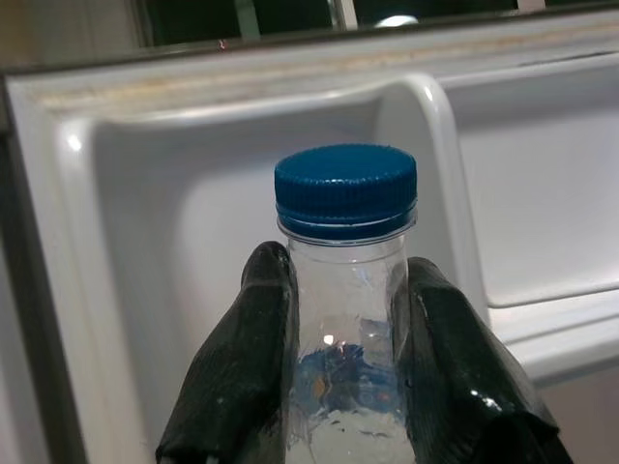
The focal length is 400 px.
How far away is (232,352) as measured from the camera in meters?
0.063

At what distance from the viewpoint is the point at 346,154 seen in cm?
8.2

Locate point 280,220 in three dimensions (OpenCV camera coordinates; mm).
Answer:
(-7, -2, 80)

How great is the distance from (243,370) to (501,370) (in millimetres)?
40

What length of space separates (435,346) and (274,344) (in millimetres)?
27

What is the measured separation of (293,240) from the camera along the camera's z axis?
0.078 m

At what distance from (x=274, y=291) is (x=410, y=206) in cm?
3.1

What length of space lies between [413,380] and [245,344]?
0.035 m

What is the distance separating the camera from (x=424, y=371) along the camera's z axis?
0.226 feet

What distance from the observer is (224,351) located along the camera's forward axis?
6.4 cm

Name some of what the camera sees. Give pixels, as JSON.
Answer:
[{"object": "clear water bottle", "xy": [346, 290]}]

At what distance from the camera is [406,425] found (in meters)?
0.082

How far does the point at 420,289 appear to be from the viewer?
77 millimetres

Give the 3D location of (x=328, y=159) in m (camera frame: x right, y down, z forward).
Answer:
(0.003, -0.014, 0.080)

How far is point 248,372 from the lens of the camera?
0.061m
